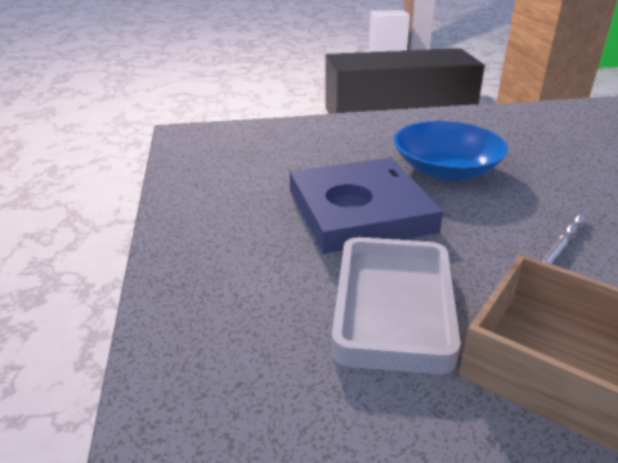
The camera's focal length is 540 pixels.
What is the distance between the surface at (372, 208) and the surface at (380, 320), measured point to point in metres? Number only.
0.11

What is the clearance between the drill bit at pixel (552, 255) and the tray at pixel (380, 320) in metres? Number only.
0.07

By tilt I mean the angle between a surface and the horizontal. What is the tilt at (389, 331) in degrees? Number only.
0

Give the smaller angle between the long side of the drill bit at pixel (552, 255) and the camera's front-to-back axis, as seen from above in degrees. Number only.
42

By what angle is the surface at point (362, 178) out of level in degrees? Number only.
0

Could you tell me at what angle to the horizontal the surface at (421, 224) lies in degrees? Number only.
90

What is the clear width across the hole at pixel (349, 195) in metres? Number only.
0.04

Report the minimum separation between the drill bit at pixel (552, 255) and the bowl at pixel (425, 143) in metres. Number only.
0.08

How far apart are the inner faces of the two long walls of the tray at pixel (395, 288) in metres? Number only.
0.06

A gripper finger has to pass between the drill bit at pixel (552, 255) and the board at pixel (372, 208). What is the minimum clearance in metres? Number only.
0.07

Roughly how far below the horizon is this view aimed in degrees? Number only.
34

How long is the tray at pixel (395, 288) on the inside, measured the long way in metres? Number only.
0.10

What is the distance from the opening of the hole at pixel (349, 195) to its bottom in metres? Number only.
0.01

